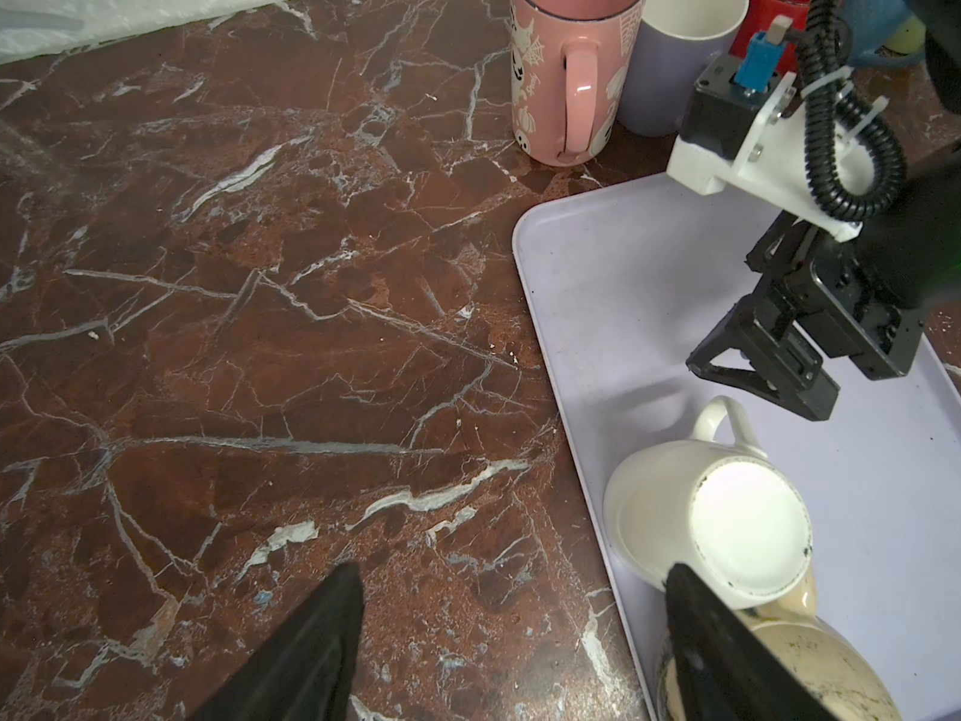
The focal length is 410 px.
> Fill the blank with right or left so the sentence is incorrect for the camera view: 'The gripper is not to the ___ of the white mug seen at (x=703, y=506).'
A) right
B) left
B
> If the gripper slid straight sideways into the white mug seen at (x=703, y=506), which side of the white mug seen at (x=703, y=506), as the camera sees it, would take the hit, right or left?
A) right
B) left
B
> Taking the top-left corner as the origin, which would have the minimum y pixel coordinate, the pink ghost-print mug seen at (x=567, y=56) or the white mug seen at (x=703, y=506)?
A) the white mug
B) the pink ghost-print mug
B
